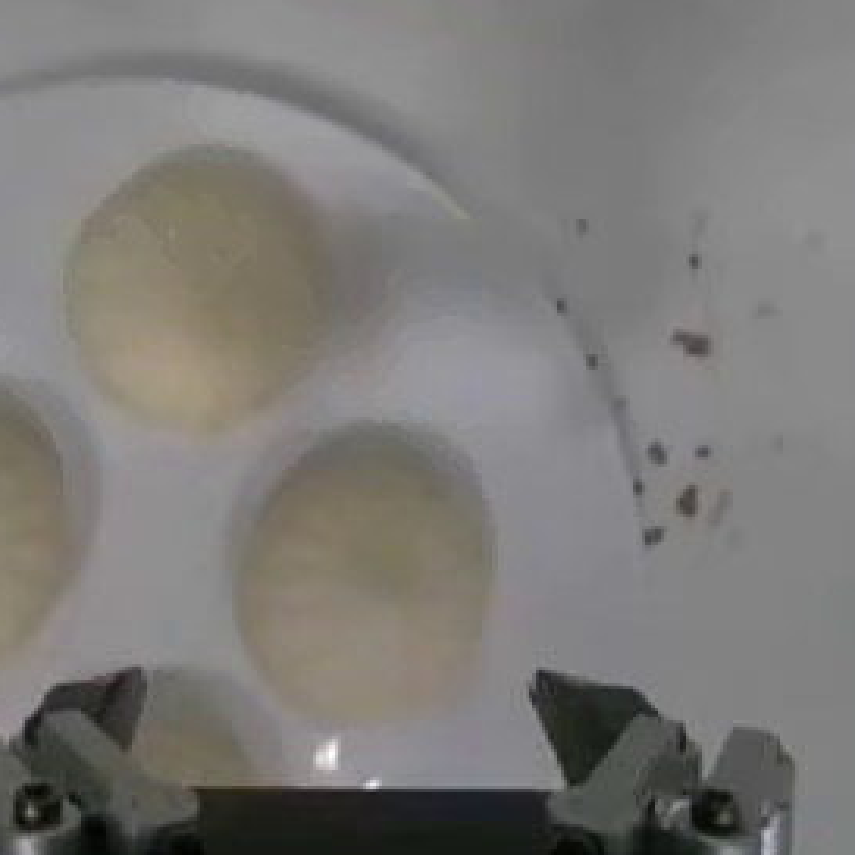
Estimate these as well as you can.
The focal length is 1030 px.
Can I get the width of the baozi @ (364, 565)?
About 3.3 inches across.
